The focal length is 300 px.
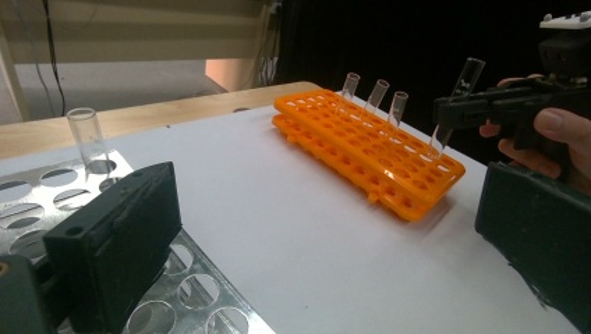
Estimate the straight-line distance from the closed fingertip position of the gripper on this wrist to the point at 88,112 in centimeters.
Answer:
15.7

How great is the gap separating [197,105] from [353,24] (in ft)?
3.387

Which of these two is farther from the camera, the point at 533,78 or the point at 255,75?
the point at 255,75

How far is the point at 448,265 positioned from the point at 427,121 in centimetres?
95.4

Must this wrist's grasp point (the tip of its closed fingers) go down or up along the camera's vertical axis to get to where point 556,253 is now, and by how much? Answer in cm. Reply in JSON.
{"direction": "down", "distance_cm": 1.8}

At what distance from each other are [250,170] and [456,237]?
248 millimetres

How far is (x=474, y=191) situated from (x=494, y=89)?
0.184 metres

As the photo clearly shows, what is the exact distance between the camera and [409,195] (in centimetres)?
31.6

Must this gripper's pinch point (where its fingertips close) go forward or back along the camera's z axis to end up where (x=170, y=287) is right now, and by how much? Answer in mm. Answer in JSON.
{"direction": "forward", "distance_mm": 35}

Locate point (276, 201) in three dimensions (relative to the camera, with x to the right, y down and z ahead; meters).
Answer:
(-0.020, 0.036, 0.326)

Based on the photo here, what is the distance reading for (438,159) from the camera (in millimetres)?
380

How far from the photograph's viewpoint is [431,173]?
353 mm

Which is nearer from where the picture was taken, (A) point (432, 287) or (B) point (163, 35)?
(A) point (432, 287)

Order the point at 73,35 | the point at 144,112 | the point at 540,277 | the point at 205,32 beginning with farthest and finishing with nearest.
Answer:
the point at 205,32, the point at 73,35, the point at 144,112, the point at 540,277

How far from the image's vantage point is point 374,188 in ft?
1.134

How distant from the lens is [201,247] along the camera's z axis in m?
0.257

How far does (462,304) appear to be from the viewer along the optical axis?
0.268m

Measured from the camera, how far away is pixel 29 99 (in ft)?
4.166

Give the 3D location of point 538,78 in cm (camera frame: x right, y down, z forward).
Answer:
(23.2, -8.5, 28.6)

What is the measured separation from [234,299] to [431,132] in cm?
115.0

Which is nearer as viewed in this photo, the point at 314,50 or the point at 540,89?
the point at 540,89

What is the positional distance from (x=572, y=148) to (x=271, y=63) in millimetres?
1688

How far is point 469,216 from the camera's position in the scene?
1.244 ft

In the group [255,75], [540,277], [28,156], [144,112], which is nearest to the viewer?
[540,277]

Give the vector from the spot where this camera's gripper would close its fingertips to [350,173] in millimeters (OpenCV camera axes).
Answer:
(56, 5, 253)

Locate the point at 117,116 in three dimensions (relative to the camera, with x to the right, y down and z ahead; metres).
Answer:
(-0.250, -0.072, 0.423)

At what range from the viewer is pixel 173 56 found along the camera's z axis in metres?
1.526
